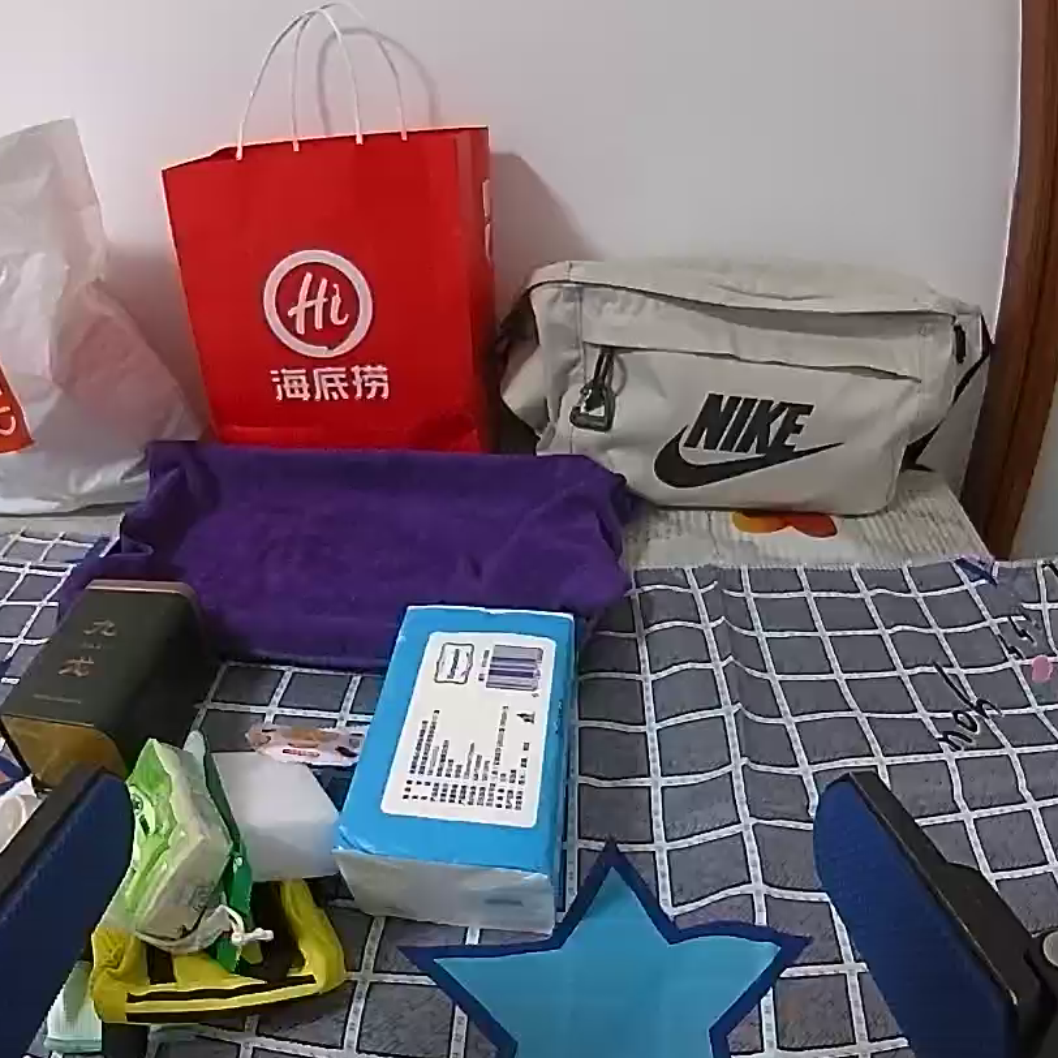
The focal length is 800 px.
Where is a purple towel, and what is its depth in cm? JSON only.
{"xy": [302, 553], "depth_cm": 57.3}
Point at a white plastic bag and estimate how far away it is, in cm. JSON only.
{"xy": [42, 382], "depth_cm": 53.7}
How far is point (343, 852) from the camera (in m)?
0.305
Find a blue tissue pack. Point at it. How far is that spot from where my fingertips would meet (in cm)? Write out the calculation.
Where the fingertips would meet: at (482, 764), depth ≈ 12.9 cm
Blue tissue pack: at (455, 811), depth ≈ 31.5 cm
Ahead = object depth - fingertip depth = 31.5 - 12.9 = 18.6 cm
Right of the fingertips ≈ -1.0 cm
Down from the fingertips ≈ 7.3 cm
Straight-line distance = sqrt(ahead^2 + right^2 + down^2) = sqrt(18.6^2 + (-1.0)^2 + 7.3^2) = 20.0 cm
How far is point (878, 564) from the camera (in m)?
0.534
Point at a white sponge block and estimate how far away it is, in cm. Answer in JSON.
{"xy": [280, 805], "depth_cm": 32.6}
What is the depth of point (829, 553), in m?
0.547
